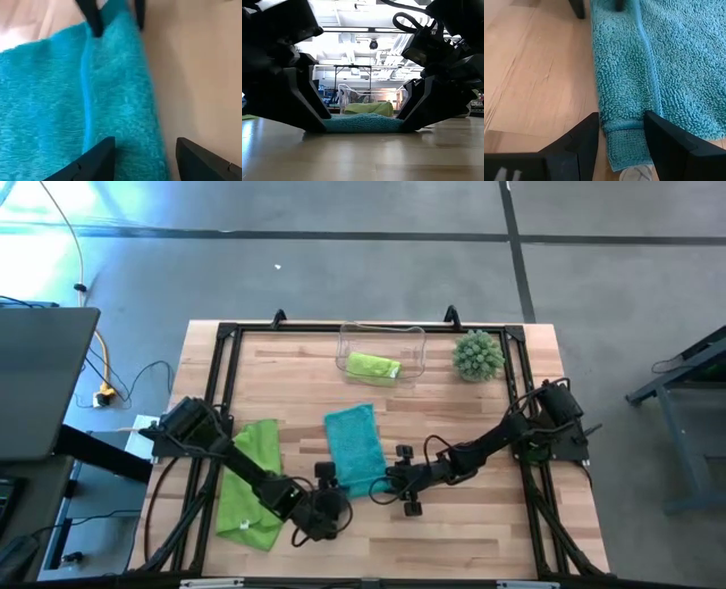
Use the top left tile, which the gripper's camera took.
In the wrist-mounted camera's picture, how far above or below the tool's aim does the folded strip @ column 136, row 166 appear? Answer in cm. A rough figure will do. Say it as you would aloud.
Answer:
one centimetre down
Checking: how far is the folded strip @ column 136, row 166 from my camera right now? Answer in cm. A rough figure will do. Say it as you would aloud.
Answer:
eleven centimetres
